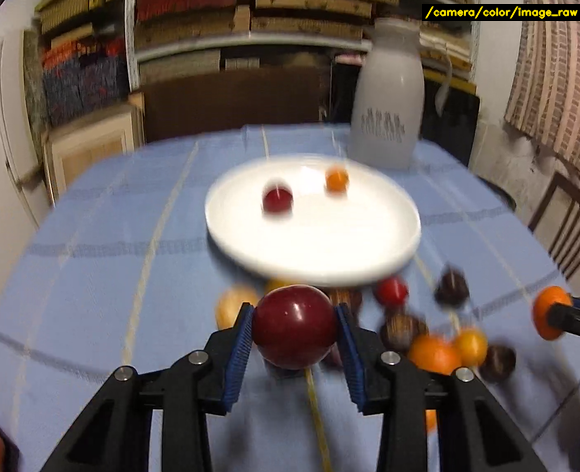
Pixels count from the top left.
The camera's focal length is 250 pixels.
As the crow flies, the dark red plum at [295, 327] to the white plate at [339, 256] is 174 mm.
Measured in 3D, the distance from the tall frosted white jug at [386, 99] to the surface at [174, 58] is 1028 mm.
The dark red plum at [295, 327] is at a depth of 98 mm.
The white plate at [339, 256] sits 264 mm from the camera.
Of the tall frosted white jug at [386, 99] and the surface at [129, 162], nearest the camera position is the tall frosted white jug at [386, 99].
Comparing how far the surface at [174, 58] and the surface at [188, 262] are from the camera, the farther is the surface at [174, 58].
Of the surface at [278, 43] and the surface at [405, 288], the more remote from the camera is the surface at [278, 43].
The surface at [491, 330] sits 191 mm from the camera.
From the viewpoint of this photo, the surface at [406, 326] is 183 mm away.
